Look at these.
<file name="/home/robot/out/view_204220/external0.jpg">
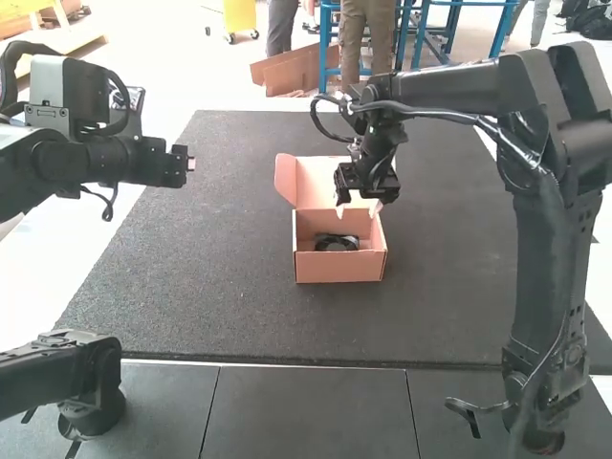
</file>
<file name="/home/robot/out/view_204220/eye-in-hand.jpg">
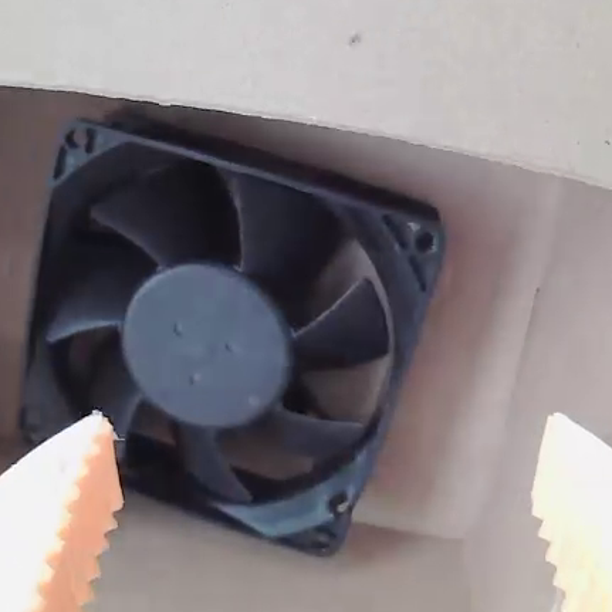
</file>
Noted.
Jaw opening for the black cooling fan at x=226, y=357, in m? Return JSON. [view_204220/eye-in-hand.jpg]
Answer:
{"result_m": 0.097}
